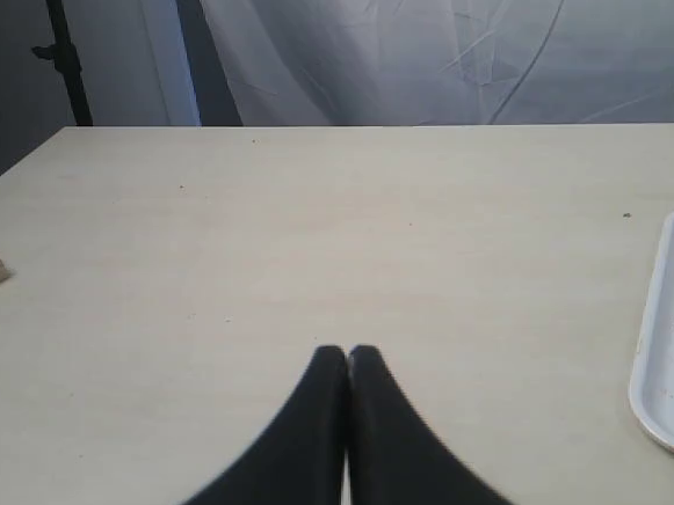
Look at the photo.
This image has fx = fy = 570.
Distance, the spot at 195,321 to the spot at 408,485?
1. 19.8 cm
2. 108.6 cm
3. 34.9 cm
4. 61.5 cm
Answer: 3.
Distance, the spot at 436,312 to the spot at 630,414?
1. 7.2 cm
2. 12.9 cm
Answer: 2.
Distance, the spot at 430,266 to the spot at 273,276?
1. 25.1 cm
2. 5.9 cm
3. 12.1 cm
4. 52.0 cm
Answer: 3.
Please tell me the depth of the spot at 630,414 as seen from the camera.
1. 55.5 cm
2. 96.9 cm
3. 169.2 cm
4. 31.8 cm
Answer: 4.
Is the spot at 195,321 nearer the camera than the spot at 408,485, or is it the reverse?
1. the spot at 195,321
2. the spot at 408,485
Answer: 2.
What's the depth to the spot at 273,276?
1. 43.8 cm
2. 25.5 cm
Answer: 1.
What's the depth to the spot at 593,272?
1. 181.1 cm
2. 111.3 cm
3. 68.4 cm
4. 42.0 cm
Answer: 4.
